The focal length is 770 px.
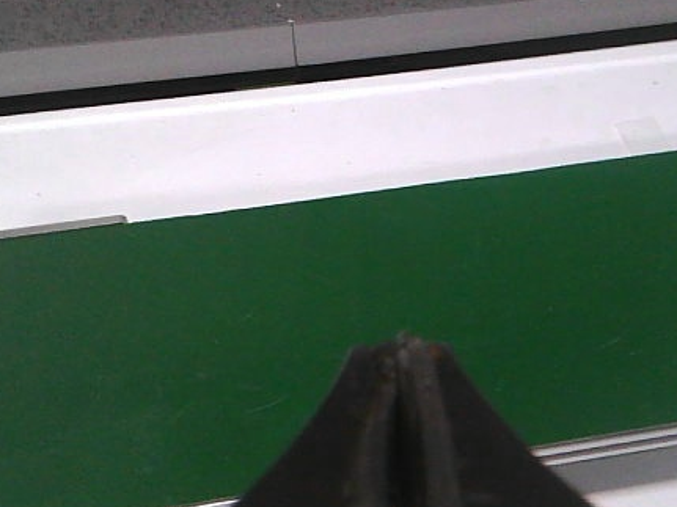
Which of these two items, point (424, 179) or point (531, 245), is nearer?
point (531, 245)

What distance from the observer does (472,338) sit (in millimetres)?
357

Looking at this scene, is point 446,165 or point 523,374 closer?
point 523,374

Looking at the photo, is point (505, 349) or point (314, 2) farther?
point (314, 2)

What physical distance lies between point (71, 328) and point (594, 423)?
0.789 feet

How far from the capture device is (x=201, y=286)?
1.258ft

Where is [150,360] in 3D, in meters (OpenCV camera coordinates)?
(-0.085, 0.048, 0.361)

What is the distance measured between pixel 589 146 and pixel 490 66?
0.333ft

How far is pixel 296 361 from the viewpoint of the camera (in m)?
0.356

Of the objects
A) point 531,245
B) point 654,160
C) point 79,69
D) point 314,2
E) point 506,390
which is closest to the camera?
point 506,390

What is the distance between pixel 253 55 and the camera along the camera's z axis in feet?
1.798

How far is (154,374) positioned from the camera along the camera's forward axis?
35.7 centimetres

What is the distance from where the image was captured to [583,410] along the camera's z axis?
1.090 ft

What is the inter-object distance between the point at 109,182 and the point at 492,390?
296 mm

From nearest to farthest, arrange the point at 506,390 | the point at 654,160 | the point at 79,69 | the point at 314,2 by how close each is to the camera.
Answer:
the point at 506,390 → the point at 654,160 → the point at 314,2 → the point at 79,69

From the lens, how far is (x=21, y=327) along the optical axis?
37.6cm

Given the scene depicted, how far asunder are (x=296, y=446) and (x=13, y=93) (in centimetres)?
53.5

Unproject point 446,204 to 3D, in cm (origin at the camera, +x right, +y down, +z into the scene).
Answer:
(5.7, -2.6, 40.5)

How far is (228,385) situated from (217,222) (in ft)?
0.306

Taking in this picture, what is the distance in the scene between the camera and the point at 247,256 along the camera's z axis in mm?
392

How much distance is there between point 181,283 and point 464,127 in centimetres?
24.0

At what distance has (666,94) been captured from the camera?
1.764ft

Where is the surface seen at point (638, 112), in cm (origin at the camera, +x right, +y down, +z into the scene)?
(21.1, -9.9, 53.0)
